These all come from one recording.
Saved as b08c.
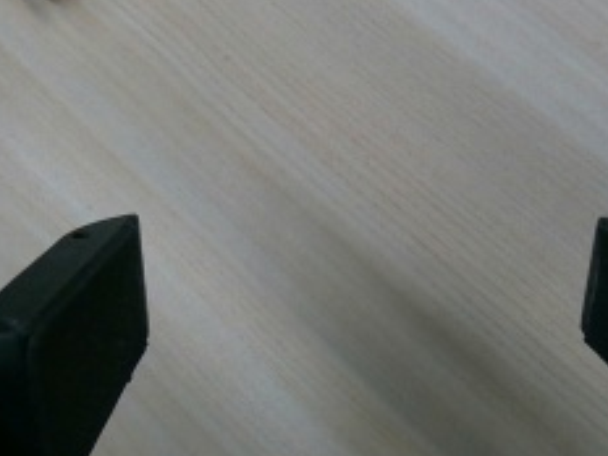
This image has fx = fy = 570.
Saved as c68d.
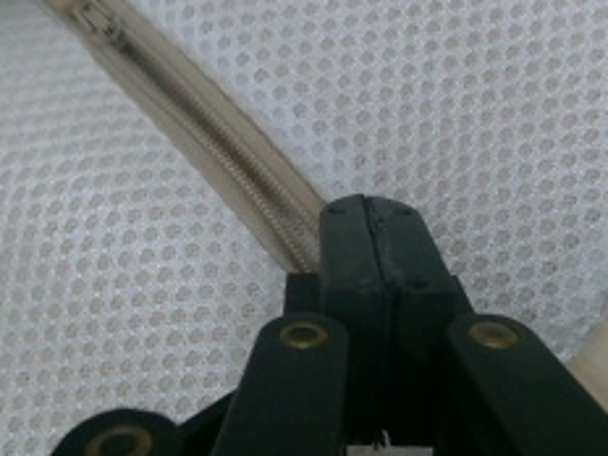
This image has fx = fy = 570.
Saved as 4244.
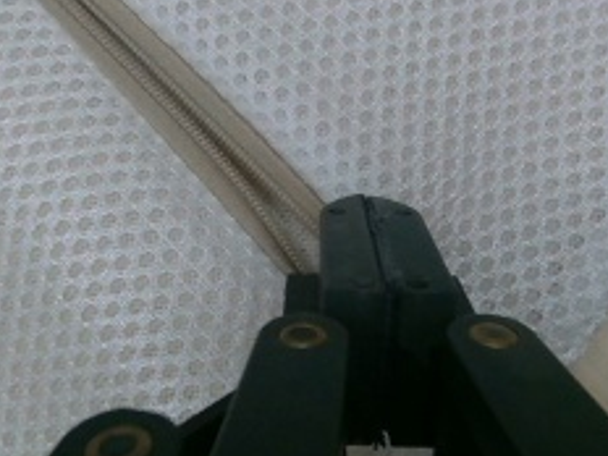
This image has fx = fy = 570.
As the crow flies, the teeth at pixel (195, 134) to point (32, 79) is 46 mm.
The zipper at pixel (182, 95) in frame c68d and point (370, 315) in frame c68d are 73 mm apart.
